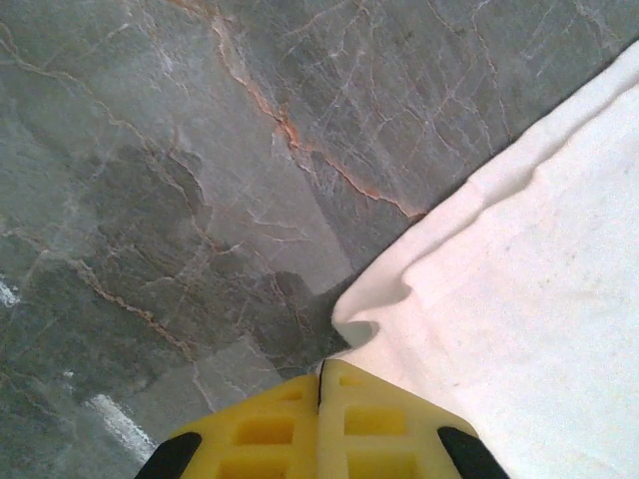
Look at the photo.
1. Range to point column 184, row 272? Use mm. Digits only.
118
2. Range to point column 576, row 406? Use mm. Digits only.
195
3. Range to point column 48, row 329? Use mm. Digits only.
106
